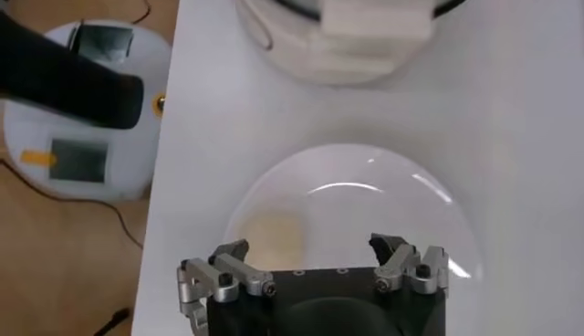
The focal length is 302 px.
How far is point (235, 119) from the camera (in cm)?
39.6
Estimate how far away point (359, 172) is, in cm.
38.4
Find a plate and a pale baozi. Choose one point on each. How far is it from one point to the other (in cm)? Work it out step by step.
Plate: at (401, 192), depth ≈ 38.6 cm
Pale baozi: at (272, 240), depth ≈ 35.4 cm
Offset in the image plane ≈ 17.3 cm
Depth offset = 38.6 - 35.4 = 3.2 cm
Total distance = √(offset in the image plane² + depth offset²) = √(17.3² + 3.2²) = 17.6 cm
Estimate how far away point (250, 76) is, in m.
0.408
